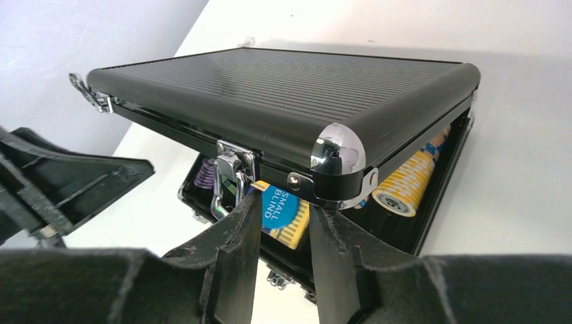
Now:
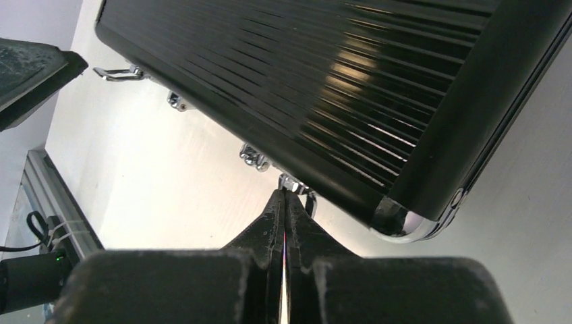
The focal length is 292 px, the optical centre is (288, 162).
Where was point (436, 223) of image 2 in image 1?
moved
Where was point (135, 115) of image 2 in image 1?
[160, 227]
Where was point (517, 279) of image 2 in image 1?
out of view
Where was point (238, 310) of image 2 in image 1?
on the gripper
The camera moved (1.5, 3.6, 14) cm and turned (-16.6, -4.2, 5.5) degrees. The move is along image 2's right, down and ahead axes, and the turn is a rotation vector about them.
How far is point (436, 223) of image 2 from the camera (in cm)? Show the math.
Match in image 1: it moved, so can't triangulate
Estimated depth ≈ 9.1 cm
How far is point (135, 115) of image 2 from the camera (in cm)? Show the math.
Match in image 1: (160, 227)
Lens distortion: small
With the camera's turn undone = (160, 227) rotated by (16.6, 4.2, -5.5) degrees = (190, 151)
Parallax in x = 190 − 135 = 55 px
Pixels from centre = 190 − 288 = -98 px
Depth = (focal length × move right − pixels from centre × move ahead) / parallax = (292 × 1.5 − (-98) × 14) / 55 = (438 − (-1372)) / 55 = 1810 / 55 = 32.9 cm
